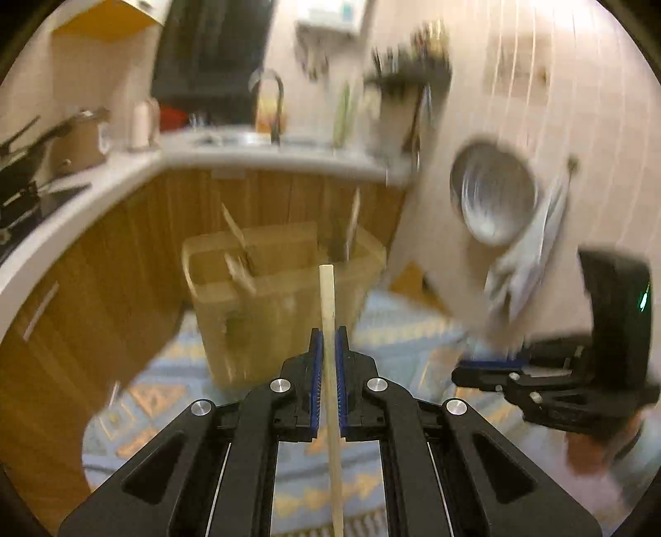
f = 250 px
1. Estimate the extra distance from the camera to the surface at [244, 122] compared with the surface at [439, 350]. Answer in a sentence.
Depth difference is 88.3 cm.
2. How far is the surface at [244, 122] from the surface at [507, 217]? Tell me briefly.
Somewhere around 141.0 cm.
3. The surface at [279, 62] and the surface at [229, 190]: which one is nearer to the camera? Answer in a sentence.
The surface at [229, 190] is closest.
